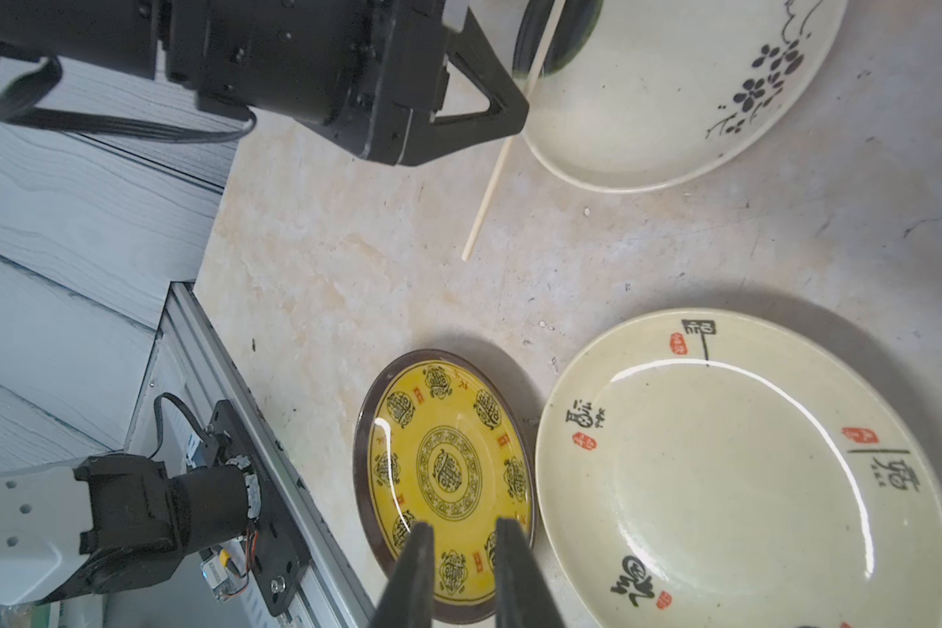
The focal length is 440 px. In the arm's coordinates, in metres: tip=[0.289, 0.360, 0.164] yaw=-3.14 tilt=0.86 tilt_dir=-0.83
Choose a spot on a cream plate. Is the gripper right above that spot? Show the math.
Cream plate: pixel (746, 512)
Where the gripper would land: (659, 429)
Gap right in the image ≈ 0.034 m
Gap up in the image ≈ -0.028 m
Image right, in the arm's axes = (cos(yaw), sin(yaw)) = (cos(-3.14), sin(-3.14)) = (-1.000, -0.002)
Image up, in the arm's axes = (-sin(yaw), cos(yaw)) = (0.002, -1.000)
Move = gap right × image right + gap up × image up = 0.034 × (-1.000, -0.002) + (-0.028) × (0.002, -1.000) = (-0.034, 0.028) m
Goal = tip + move = (0.289, 0.360) + (-0.034, 0.028) = (0.255, 0.388) m
Distance to move = √((-0.034)² + 0.028²) = 0.044 m
Lined up (within 0.02 m)? 0.044 ≥ 0.02, so no
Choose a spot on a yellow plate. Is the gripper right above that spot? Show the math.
Yellow plate: pixel (441, 465)
Where the gripper would land: (659, 429)
Gap right in the image ≈ -0.137 m
Gap up in the image ≈ -0.038 m
Image right, in the arm's axes = (cos(yaw), sin(yaw)) = (cos(-3.14), sin(-3.14)) = (-1.000, -0.002)
Image up, in the arm's axes = (-sin(yaw), cos(yaw)) = (0.002, -1.000)
Move = gap right × image right + gap up × image up = -0.137 × (-1.000, -0.002) + (-0.038) × (0.002, -1.000) = (0.137, 0.038) m
Goal = tip + move = (0.289, 0.360) + (0.137, 0.038) = (0.426, 0.398) m
Distance to move = √(0.137² + 0.038²) = 0.142 m
Lined up (within 0.02 m)? 0.142 ≥ 0.02, so no
